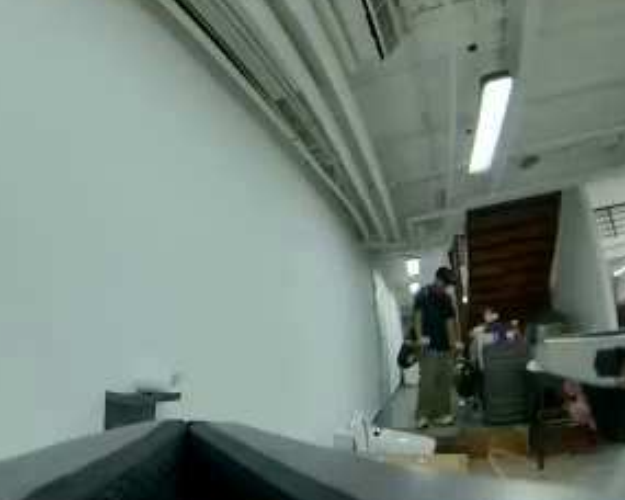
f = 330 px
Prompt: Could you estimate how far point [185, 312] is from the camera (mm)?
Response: 931 millimeters

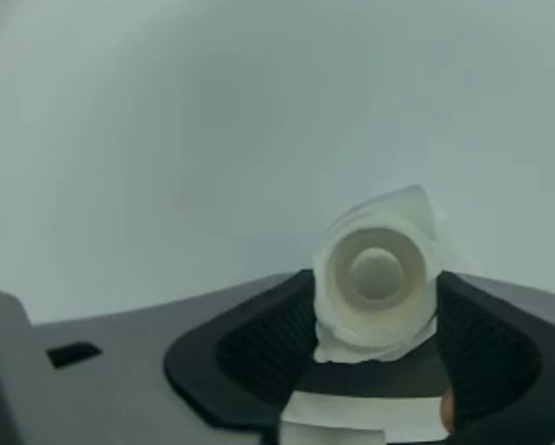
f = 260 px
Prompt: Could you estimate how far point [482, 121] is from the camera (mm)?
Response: 141 millimeters

